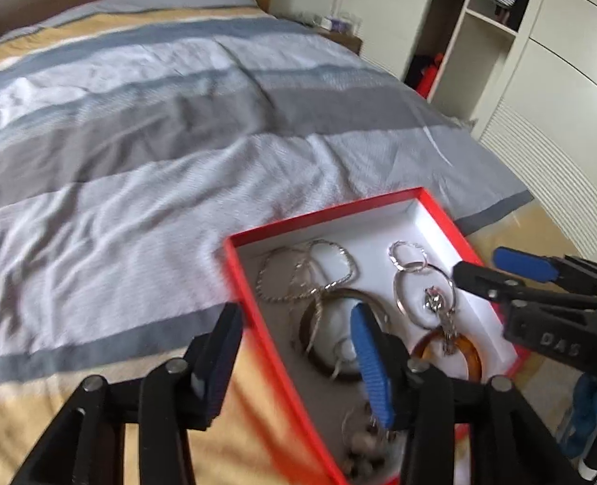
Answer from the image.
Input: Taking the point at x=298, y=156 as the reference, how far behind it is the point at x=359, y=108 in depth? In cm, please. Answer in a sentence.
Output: The point at x=359, y=108 sits 12.1 centimeters further back.
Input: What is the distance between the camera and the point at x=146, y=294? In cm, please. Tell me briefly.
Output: 20.2 centimeters.
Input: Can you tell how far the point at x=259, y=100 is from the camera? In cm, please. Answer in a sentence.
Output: That's 38.9 centimeters.
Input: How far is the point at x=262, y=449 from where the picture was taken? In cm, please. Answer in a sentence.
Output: It's roughly 15.0 centimeters from the lens.
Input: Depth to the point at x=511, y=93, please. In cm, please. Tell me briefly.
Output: Maybe 80.8 centimeters.
